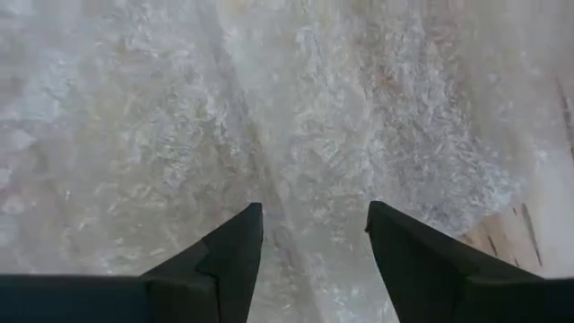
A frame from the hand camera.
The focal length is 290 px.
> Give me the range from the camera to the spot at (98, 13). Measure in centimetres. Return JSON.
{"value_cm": 10.2}
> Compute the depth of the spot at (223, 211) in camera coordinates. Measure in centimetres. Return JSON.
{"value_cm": 11.5}
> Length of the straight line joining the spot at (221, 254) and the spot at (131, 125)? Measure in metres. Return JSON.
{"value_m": 0.068}
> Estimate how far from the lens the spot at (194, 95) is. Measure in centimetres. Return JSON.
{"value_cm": 11.0}
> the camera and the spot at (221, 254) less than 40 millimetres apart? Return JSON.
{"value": false}
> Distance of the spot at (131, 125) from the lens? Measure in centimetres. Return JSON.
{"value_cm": 10.6}
